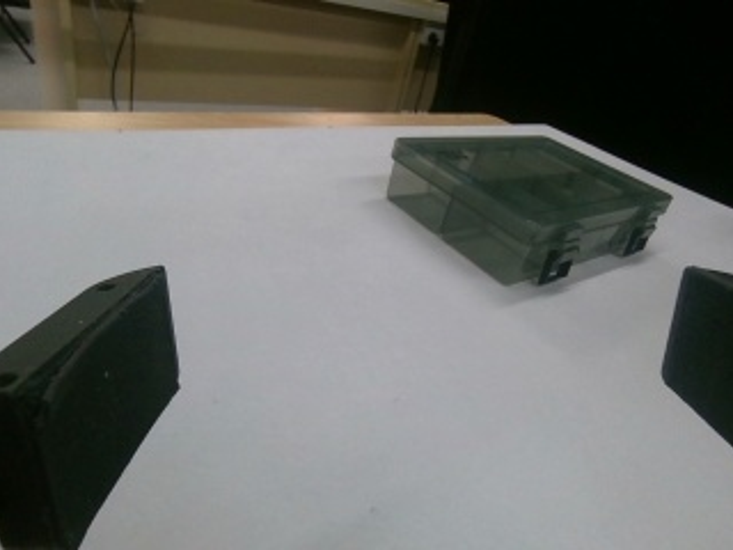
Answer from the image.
Q: Report the depth value at the spot at x=431, y=287.
A: 30 cm.
Q: Relative to the camera, is the spot at x=1, y=216 nearer than the spot at x=424, y=443? Answer yes or no.
A: No.
Q: Is the spot at x=523, y=360 nearer than 41 cm to the camera or not? Answer yes or no.
A: Yes.
Q: Estimate how far from the lens the spot at x=569, y=271 is.
A: 34 cm.
Q: The spot at x=424, y=443 from the spot at x=223, y=228, distance?
A: 18 cm.
